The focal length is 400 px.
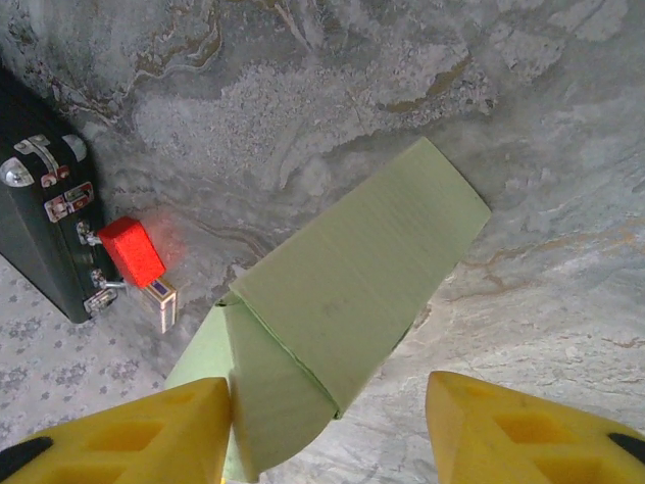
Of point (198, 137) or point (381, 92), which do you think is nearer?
point (381, 92)

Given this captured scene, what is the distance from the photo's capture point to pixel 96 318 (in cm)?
75.8

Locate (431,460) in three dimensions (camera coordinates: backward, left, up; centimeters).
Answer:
(-30.5, -8.4, -16.8)

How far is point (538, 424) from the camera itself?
0.231ft

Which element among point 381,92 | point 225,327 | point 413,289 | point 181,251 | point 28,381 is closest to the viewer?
point 225,327

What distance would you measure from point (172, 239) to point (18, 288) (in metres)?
0.585

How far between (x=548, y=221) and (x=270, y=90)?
129mm

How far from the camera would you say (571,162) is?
0.419 feet

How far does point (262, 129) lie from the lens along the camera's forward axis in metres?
0.202

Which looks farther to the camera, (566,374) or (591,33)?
(566,374)

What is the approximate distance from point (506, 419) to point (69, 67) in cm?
33.3

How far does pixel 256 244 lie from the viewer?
10.59 inches

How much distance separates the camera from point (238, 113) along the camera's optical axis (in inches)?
8.09

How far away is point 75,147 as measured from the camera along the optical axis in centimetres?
31.7

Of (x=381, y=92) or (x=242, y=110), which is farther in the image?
(x=242, y=110)

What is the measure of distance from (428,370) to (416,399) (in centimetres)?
3.9

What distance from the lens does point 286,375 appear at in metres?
0.093

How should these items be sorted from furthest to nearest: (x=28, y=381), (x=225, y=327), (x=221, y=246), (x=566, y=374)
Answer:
1. (x=28, y=381)
2. (x=221, y=246)
3. (x=566, y=374)
4. (x=225, y=327)

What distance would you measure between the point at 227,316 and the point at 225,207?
0.181m

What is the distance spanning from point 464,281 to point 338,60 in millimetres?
110

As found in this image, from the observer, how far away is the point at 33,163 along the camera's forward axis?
29.5 cm

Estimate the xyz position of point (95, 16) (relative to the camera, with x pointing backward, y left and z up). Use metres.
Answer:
(-0.228, 0.131, 0.130)

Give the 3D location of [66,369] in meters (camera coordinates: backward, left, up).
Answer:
(-0.706, 0.456, -0.227)
